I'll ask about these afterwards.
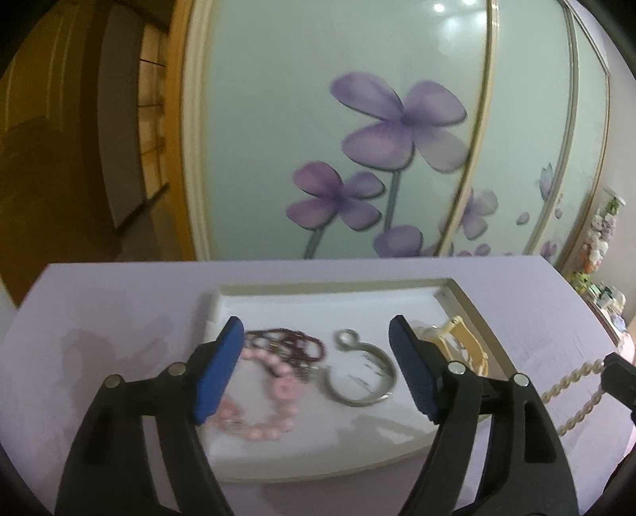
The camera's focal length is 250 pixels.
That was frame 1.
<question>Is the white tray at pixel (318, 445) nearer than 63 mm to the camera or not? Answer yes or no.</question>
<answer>No.</answer>
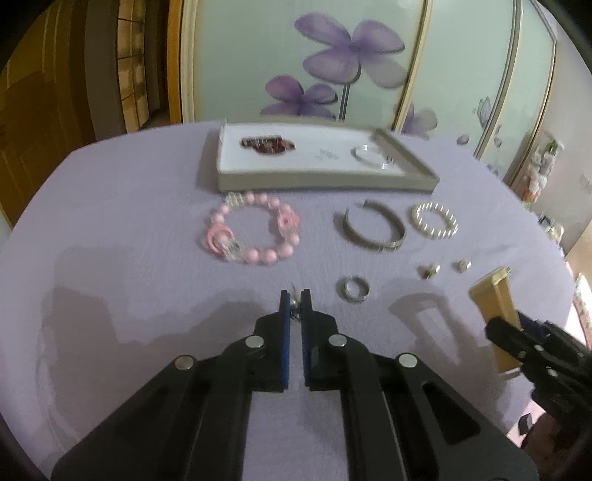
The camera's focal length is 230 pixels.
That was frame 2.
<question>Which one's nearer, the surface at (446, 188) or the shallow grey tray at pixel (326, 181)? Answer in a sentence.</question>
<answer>The nearer one is the shallow grey tray at pixel (326, 181).</answer>
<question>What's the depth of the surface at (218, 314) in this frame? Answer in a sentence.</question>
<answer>That's 139 mm.</answer>
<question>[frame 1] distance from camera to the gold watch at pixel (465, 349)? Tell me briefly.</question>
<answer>Around 230 mm.</answer>
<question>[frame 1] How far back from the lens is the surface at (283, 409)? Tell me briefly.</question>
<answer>Approximately 162 mm.</answer>
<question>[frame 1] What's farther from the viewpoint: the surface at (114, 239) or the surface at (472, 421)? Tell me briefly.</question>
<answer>The surface at (114, 239), by depth.</answer>
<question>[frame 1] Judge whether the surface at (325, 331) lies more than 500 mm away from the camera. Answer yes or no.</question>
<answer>No.</answer>
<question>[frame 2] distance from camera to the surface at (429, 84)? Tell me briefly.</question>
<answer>690 mm.</answer>
